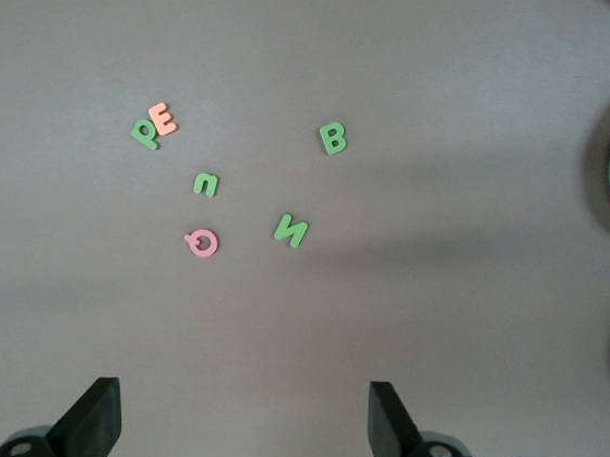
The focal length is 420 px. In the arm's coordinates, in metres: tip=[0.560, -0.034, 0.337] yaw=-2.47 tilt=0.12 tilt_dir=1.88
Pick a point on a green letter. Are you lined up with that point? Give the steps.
Green letter: at (286, 229)
Spot straight below the gripper: (275, 239)
Offset right in the picture ≈ 0.013 m
Offset up in the picture ≈ 0.011 m
Picture right, in the arm's axes = (cos(yaw), sin(yaw)) = (cos(-2.47), sin(-2.47)) = (-0.783, -0.622)
Picture up, in the arm's axes = (-sin(yaw), cos(yaw)) = (0.622, -0.783)
Move = offset right × picture right + offset up × picture up = 0.013 × (-0.783, -0.622) + 0.011 × (0.622, -0.783) = (-0.003, -0.017) m
Goal = tip + move = (0.560, -0.034) + (-0.003, -0.017) = (0.557, -0.051) m
Length of the move = √((-0.003)² + (-0.017)²) = 0.017 m
Lined up (within 0.02 m)? 0.017 < 0.02, so yes
